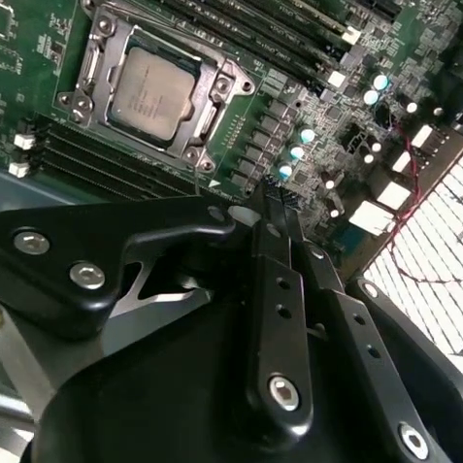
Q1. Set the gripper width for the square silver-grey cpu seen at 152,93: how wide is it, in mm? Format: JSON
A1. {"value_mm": 43}

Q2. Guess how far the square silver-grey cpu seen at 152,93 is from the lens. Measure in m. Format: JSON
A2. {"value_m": 0.220}

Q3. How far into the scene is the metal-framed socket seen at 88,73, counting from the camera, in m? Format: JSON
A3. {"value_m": 0.216}

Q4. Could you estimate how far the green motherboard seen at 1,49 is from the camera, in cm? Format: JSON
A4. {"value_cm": 21.6}

